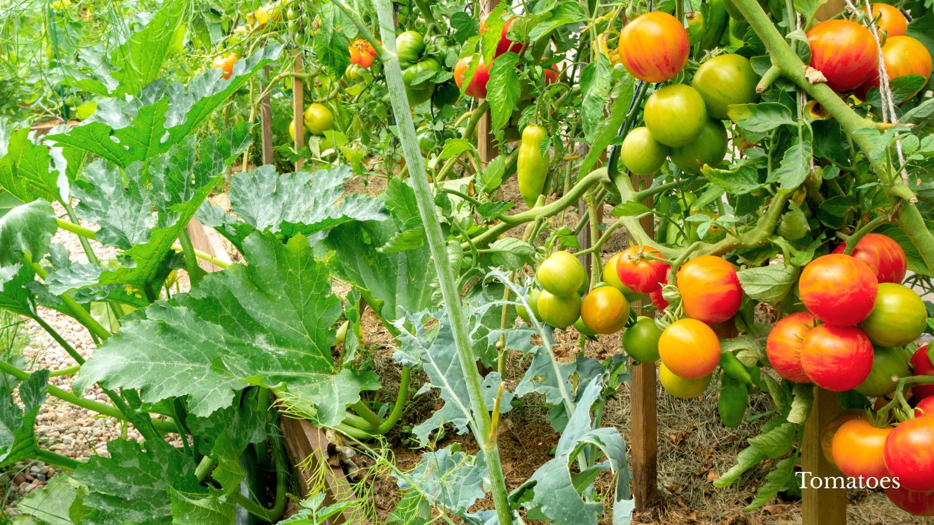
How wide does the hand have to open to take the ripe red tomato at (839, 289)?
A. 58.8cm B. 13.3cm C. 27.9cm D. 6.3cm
D
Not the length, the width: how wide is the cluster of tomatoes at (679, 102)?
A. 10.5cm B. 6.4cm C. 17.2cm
A
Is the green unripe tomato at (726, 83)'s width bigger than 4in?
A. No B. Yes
A
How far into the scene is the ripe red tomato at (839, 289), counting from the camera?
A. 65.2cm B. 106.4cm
A
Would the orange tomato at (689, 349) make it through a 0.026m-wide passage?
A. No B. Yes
A
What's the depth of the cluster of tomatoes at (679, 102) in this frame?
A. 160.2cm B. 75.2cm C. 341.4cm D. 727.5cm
B
